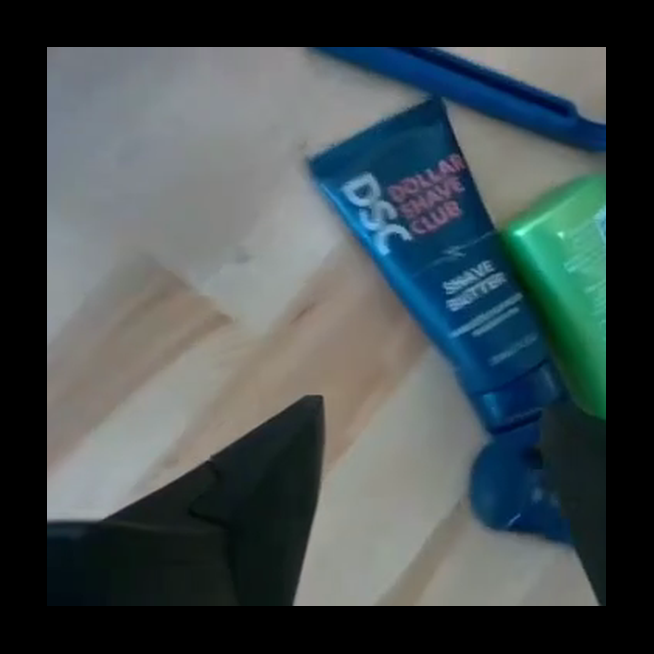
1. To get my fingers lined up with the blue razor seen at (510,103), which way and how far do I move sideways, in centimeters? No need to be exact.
3 centimeters right
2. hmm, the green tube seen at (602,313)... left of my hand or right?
right
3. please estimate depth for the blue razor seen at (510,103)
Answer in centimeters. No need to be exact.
roughly 16 centimeters
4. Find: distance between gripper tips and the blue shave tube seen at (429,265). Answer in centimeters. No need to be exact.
roughly 5 centimeters
